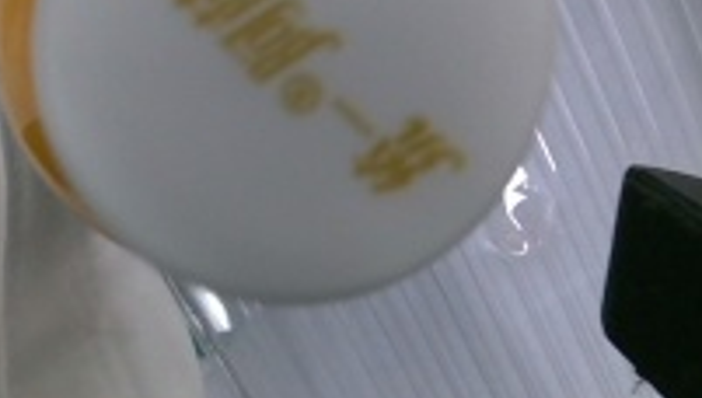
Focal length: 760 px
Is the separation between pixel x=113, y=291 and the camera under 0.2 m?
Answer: Yes
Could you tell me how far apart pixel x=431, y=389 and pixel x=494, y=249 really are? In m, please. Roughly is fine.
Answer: 0.05 m
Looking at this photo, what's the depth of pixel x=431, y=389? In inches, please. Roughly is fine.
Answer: 10 in
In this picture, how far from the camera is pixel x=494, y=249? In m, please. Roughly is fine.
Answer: 0.24 m
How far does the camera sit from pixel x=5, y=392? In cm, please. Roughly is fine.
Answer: 13 cm
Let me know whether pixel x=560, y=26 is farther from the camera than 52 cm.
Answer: No
